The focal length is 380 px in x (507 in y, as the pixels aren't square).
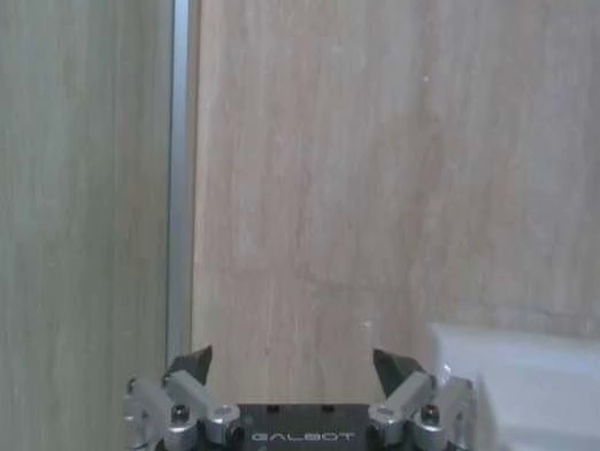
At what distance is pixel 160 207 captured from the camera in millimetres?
616

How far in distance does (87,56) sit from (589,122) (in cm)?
78.7

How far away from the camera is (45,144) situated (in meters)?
0.632

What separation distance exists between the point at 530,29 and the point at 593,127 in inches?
5.61

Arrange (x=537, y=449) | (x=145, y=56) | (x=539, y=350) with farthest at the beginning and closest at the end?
1. (x=145, y=56)
2. (x=539, y=350)
3. (x=537, y=449)

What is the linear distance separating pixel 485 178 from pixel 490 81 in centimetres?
11.0

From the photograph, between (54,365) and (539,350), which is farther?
(54,365)

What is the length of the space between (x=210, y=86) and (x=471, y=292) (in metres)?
0.505

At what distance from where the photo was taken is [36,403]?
2.172ft

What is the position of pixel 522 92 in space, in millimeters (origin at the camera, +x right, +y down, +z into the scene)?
(333, -149, 586)

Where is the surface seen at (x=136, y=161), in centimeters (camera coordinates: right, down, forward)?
(-27.6, -8.0, 61.7)

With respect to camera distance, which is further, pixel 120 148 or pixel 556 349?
pixel 120 148

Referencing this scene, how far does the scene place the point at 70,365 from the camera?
641 millimetres

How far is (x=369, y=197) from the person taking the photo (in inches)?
24.39

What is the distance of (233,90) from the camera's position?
656 mm

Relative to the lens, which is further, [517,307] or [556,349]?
[517,307]

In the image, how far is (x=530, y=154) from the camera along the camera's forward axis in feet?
1.935

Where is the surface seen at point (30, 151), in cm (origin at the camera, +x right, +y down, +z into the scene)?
(-47.8, -9.9, 64.0)

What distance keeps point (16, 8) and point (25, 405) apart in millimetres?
538

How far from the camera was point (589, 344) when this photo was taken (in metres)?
0.562

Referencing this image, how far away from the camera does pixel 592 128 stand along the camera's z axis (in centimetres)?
58.0

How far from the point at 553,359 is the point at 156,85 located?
61.2cm

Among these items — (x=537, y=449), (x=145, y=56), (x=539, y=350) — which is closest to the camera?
(x=537, y=449)
